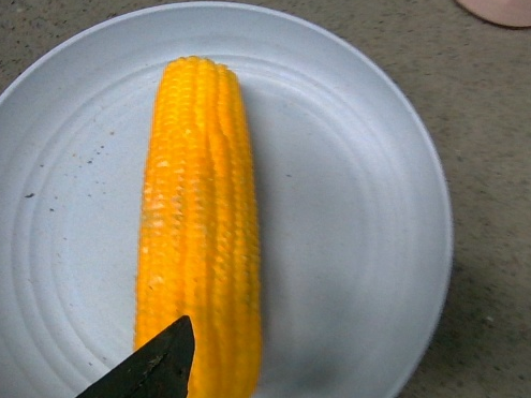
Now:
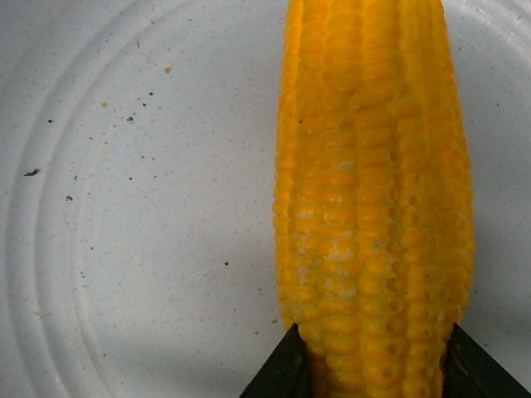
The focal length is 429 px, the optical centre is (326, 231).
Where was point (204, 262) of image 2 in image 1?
[134, 241]
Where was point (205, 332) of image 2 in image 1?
[135, 283]
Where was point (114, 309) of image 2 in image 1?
[78, 274]
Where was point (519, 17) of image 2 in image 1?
[315, 85]
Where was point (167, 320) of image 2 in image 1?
[111, 278]
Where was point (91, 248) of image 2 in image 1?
[64, 238]
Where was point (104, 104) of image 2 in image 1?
[74, 154]
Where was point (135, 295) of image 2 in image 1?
[91, 265]
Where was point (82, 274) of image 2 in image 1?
[58, 254]
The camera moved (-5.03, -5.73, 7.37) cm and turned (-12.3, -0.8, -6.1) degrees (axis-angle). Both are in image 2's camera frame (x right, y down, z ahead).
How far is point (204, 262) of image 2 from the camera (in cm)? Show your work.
In image 1: (134, 241)
Lens distortion: small
Without the rotation = (134, 241) rotated by (12.3, 0.8, 6.1) degrees = (142, 128)
Parallax in y = 128 - 262 = -134 px
Pixels from centre = 128 - 231 = -103 px
Depth = (focal length * move down - pixels from centre * move ahead) / parallax = (429 * (-5.73) - (-103) * 7.37) / (-134) = (-2458.17 - (-759.11)) / (-134) = -1699.06 / (-134) = 12.7 cm
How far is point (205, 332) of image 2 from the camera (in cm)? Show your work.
In image 1: (135, 283)
Lens distortion: small
Without the rotation = (135, 283) rotated by (12.3, 0.8, 6.1) degrees = (142, 170)
Parallax in y = 170 - 332 = -162 px
Pixels from centre = 170 - 231 = -61 px
Depth = (focal length * move down - pixels from centre * move ahead) / parallax = (429 * (-5.73) - (-61) * 7.37) / (-162) = (-2458.17 - (-449.57)) / (-162) = -2008.6 / (-162) = 12.4 cm
